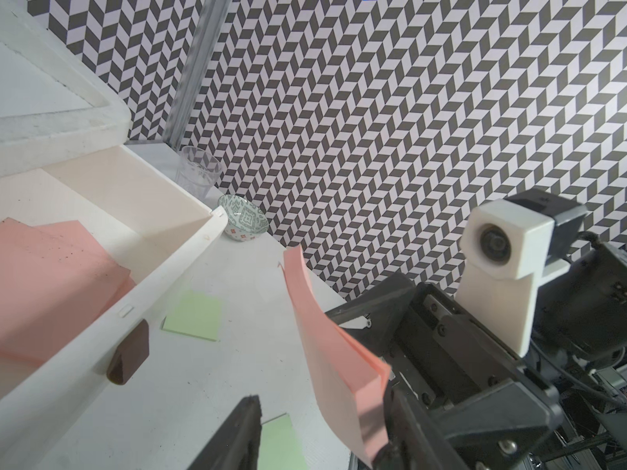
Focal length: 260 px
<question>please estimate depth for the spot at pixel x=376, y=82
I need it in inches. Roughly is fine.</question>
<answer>~23 inches</answer>
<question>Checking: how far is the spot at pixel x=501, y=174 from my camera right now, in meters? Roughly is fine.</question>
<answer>~0.58 meters</answer>
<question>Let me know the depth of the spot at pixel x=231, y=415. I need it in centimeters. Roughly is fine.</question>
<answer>~8 centimeters</answer>
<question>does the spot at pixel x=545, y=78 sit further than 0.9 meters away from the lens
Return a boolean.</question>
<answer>false</answer>
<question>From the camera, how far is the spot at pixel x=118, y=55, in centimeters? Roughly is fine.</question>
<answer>~51 centimeters</answer>
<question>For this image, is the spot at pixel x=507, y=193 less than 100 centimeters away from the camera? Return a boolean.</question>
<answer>true</answer>
